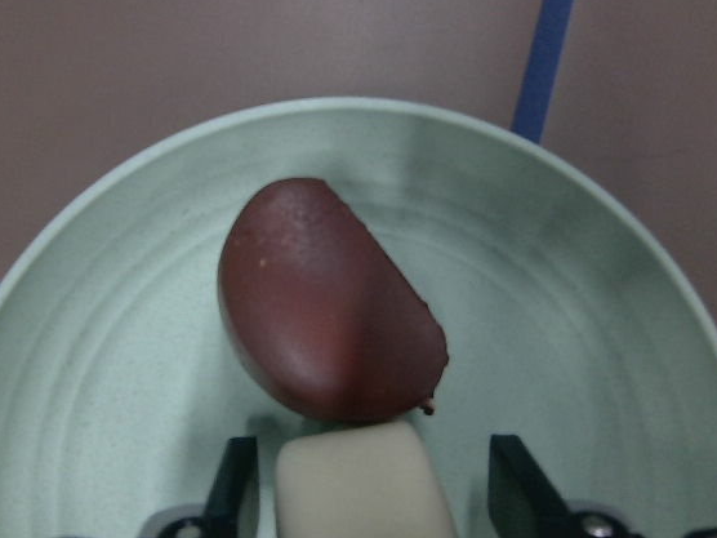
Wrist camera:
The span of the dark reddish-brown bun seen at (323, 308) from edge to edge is 6cm.
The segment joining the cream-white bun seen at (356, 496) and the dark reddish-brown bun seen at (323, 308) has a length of 4cm.
